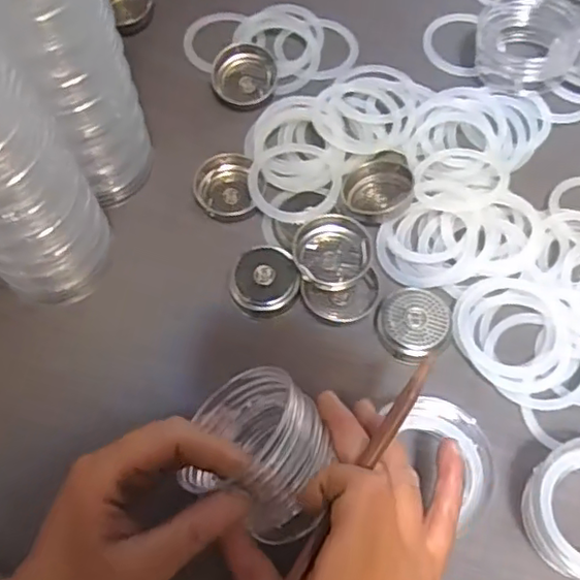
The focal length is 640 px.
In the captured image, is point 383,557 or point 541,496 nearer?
point 383,557

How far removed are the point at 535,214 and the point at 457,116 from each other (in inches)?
3.52

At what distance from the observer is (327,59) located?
18.34 inches

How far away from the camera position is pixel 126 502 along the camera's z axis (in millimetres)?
254

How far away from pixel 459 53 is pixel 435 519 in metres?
0.337

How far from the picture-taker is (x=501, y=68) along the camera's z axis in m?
0.453

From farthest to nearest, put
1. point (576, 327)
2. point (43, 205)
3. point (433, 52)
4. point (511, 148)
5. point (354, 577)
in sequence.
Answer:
point (433, 52), point (511, 148), point (576, 327), point (43, 205), point (354, 577)

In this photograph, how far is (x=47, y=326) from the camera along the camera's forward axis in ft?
1.235

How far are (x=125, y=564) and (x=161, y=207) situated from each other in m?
0.230

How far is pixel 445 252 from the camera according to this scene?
389 millimetres

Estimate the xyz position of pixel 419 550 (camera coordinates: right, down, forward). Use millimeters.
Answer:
(55, 111, 272)

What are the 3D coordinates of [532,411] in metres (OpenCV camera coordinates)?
(0.133, 0.067, 0.352)

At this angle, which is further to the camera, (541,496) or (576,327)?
(576,327)

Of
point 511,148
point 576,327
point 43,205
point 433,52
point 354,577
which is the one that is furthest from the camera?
point 433,52

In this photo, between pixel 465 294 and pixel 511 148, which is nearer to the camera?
pixel 465 294

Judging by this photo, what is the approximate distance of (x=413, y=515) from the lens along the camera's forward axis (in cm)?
27.5

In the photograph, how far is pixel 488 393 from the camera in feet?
1.167

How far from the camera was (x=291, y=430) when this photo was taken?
282 millimetres

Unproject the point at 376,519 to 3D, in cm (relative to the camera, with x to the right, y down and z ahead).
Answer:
(3.3, 8.9, 24.8)

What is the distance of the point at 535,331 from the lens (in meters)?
0.374

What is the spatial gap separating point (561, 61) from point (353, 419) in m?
0.310

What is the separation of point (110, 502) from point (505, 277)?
0.254 m

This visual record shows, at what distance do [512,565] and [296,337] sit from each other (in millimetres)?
163
